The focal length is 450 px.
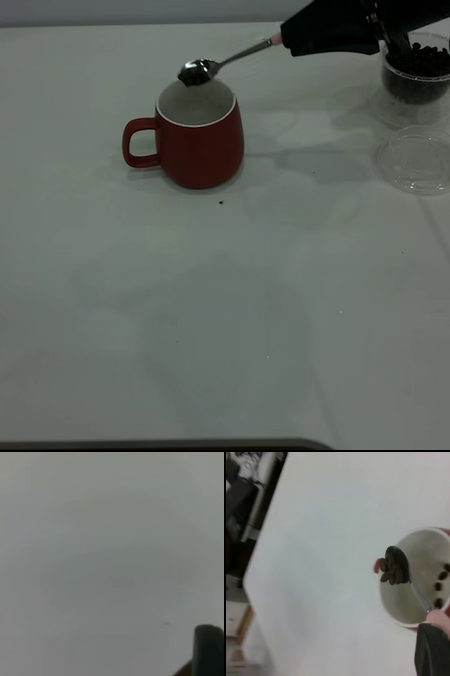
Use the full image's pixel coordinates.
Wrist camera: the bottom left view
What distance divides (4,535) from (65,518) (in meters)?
0.07

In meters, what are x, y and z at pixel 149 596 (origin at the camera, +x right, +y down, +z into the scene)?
(0.040, 0.035, 0.482)

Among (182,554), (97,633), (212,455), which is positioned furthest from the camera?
(212,455)

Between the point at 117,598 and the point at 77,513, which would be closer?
the point at 117,598

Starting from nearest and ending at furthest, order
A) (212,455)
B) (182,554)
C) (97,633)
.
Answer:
1. (97,633)
2. (182,554)
3. (212,455)

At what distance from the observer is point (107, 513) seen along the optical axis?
52.7 centimetres

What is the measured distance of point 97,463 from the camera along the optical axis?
557 millimetres

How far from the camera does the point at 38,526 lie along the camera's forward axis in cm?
52.4

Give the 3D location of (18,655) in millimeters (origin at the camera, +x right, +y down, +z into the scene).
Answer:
(-94, 93, 465)

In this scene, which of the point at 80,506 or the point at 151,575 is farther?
the point at 80,506

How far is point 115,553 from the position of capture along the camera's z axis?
19.89 inches

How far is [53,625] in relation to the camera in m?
0.47

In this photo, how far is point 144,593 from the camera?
484mm

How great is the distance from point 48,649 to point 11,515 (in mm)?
167

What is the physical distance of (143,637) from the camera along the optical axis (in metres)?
0.47

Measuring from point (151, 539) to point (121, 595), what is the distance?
7.5 cm

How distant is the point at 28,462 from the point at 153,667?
0.29 metres

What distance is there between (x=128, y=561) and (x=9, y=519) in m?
0.15

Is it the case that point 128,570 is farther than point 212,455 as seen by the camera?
No

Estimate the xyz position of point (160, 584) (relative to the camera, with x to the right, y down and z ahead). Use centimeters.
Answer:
(5.2, 2.3, 48.7)

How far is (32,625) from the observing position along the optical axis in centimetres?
47.7

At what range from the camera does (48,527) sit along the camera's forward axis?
523 millimetres

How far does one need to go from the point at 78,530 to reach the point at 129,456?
0.392ft
